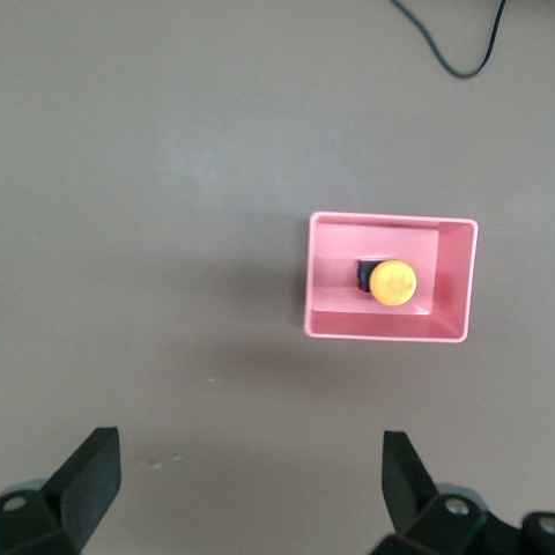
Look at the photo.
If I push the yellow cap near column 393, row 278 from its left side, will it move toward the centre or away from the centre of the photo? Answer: Away from the centre
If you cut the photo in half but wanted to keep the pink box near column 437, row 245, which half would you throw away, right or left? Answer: Left
